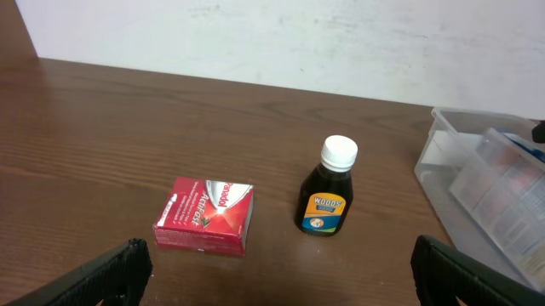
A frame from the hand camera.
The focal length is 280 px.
[INFO] the red box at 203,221 side relative to gripper (left/right): left
[INFO] forward gripper travel left to the bottle: 5.8 in
[INFO] the container at 481,177 side-to-side offset from the jaws: 8.3 in to the right
[INFO] required lateral move for the bottle: right
[INFO] the container at 481,177 ahead of fingertips along the tool axis: 6.6 in
